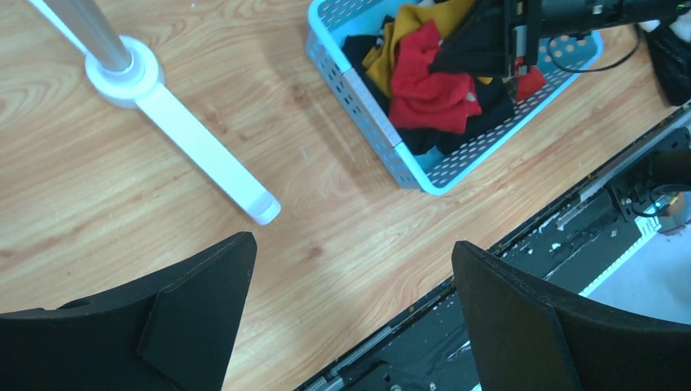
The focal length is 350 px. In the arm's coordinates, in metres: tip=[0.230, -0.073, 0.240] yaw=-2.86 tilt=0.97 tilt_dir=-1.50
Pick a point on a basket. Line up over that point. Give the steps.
Basket: at (409, 169)
Where the gripper would land: (288, 229)
Offset right in the image ≈ 0.100 m
Offset up in the image ≈ 0.058 m
Image right, in the arm's axes = (cos(yaw), sin(yaw)) = (cos(-2.86), sin(-2.86)) = (-0.961, -0.278)
Image up, in the arm's axes = (-sin(yaw), cos(yaw)) = (0.278, -0.961)
Move = offset right × image right + offset up × image up = 0.100 × (-0.961, -0.278) + 0.058 × (0.278, -0.961) = (-0.080, -0.084) m
Target = tip + move = (0.230, -0.073) + (-0.080, -0.084) = (0.150, -0.157) m
Distance to move = √((-0.080)² + (-0.084)²) = 0.116 m
Already lined up (within 0.02 m)? 0.116 ≥ 0.02, so no
